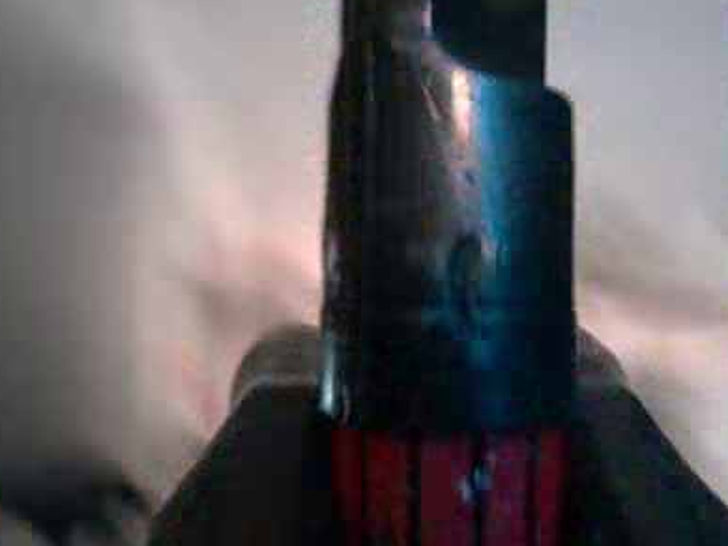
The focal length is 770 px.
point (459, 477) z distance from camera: 60mm
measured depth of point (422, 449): 62mm
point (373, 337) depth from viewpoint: 62mm
